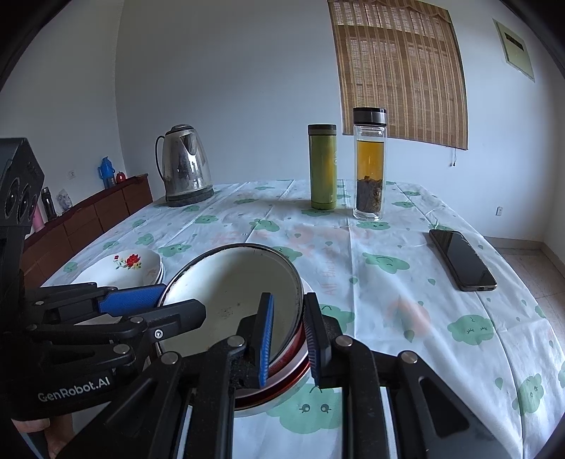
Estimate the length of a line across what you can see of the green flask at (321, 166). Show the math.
Actual size ≈ 5.7 cm
Edges: (309, 167), (336, 166)
Size in the image = sqrt((336 - 309)^2 + (167 - 166)^2) = 27 px
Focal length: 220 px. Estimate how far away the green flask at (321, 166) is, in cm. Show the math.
Distance = focal length * actual size / size in the image = 220 * 5.7 / 27 = 46.4 cm
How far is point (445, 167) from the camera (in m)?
1.40
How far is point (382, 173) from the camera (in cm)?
36.2
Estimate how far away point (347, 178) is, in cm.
168.4
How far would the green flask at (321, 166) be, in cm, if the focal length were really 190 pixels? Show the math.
Distance = focal length * actual size / size in the image = 190 * 5.7 / 27 = 40.1 cm
